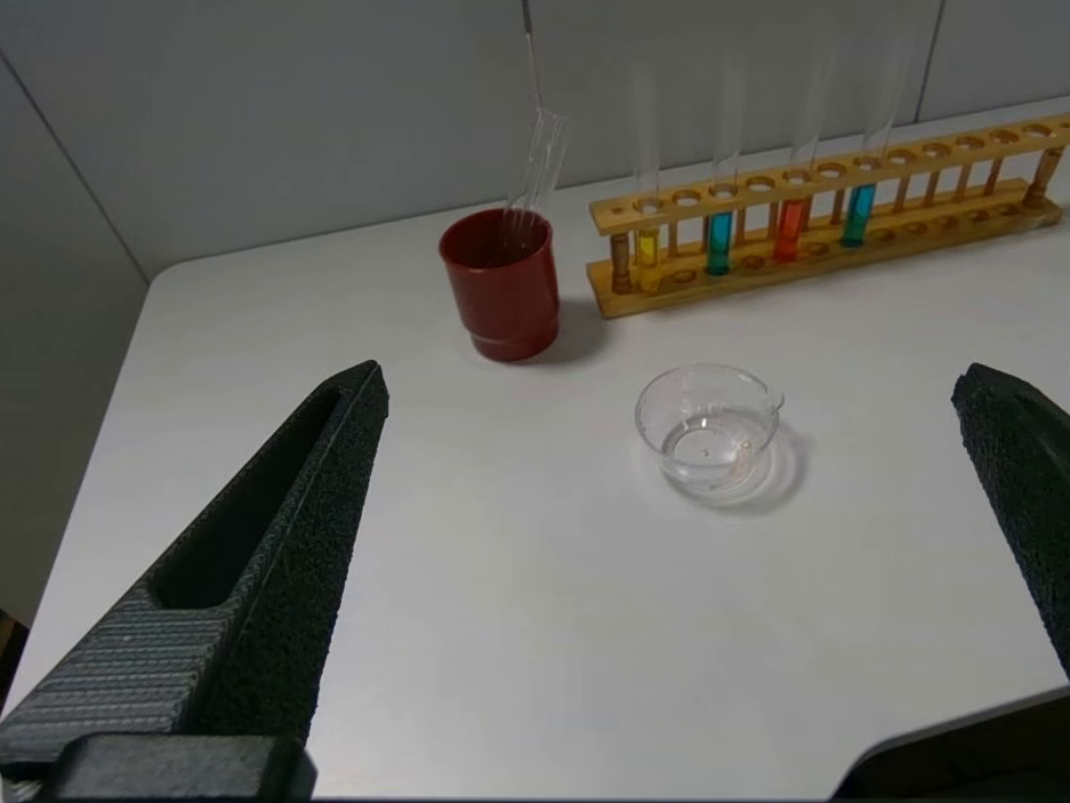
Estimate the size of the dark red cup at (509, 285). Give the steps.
Physical size: about 11.2 cm
Opposite edges: (485, 211), (532, 354)
Size in the image = sqrt((532 - 485)^2 + (354 - 211)^2) = 151 px
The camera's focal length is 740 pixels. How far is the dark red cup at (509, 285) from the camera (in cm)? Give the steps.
Distance = focal length * physical size / size in the image = 740 * 11.2 / 151 = 54.9 cm
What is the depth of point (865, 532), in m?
0.427
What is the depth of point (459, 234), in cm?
53.3
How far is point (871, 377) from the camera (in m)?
0.510
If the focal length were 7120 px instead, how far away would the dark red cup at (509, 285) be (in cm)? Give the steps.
Distance = focal length * physical size / size in the image = 7120 * 11.2 / 151 = 528.1 cm
